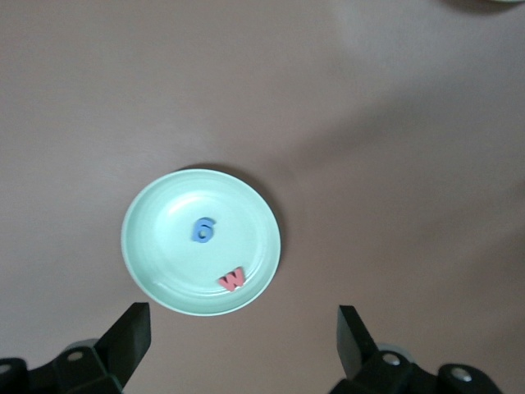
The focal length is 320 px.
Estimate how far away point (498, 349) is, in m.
0.478
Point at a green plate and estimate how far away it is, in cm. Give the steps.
Pixel: (198, 225)
Opposite edges: (121, 242), (280, 242)
Apparent size = 280 − 121 = 159 px
True size ≈ 19.9 cm
Distance = focal length × true size ÷ apparent size = 320 × 19.9 ÷ 159 = 40.1 cm
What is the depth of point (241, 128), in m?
0.391
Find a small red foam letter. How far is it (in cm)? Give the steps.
Pixel: (234, 279)
Opposite edges: (223, 286), (243, 275)
Apparent size = √((243 − 223)² + (286 − 275)²) = 23 px
True size ≈ 3.2 cm
Distance = focal length × true size ÷ apparent size = 320 × 3.2 ÷ 23 = 44.5 cm
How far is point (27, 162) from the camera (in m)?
0.397
